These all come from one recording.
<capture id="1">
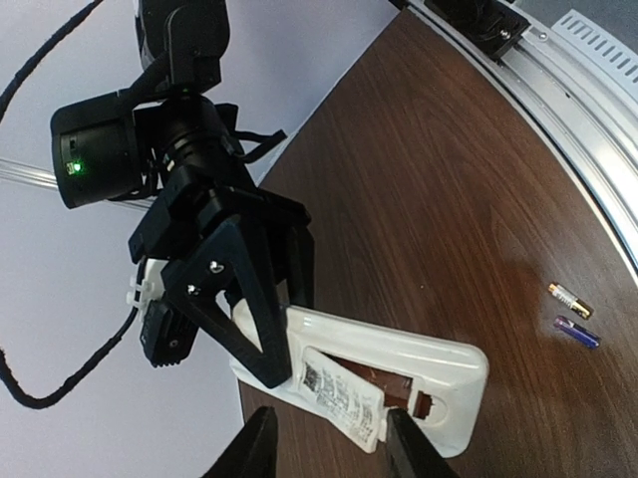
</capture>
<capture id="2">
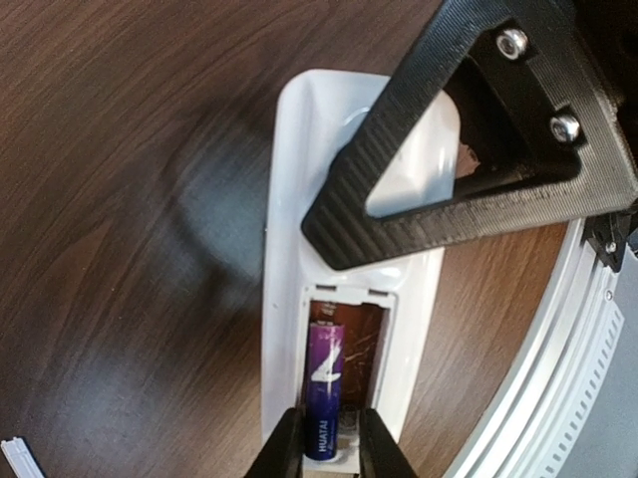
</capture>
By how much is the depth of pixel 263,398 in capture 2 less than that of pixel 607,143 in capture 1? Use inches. 4.5
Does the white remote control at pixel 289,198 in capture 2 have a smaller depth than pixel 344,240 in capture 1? yes
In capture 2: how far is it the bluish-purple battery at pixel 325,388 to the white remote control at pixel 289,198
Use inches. 2.1
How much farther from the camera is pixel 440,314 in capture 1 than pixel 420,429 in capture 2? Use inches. 5.7
